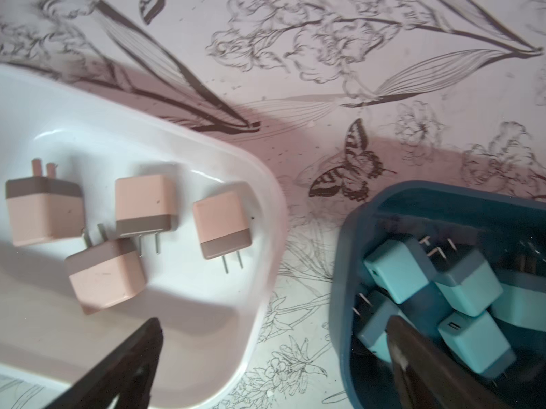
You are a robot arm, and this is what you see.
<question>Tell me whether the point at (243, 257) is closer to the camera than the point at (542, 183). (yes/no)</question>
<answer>Yes.</answer>
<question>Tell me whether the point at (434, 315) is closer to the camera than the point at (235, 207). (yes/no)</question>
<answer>No.</answer>
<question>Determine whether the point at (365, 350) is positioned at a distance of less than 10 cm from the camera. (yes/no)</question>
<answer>No.</answer>
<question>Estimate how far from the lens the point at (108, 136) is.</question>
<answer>21.3 cm.</answer>
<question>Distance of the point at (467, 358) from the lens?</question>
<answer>20.0 cm.</answer>
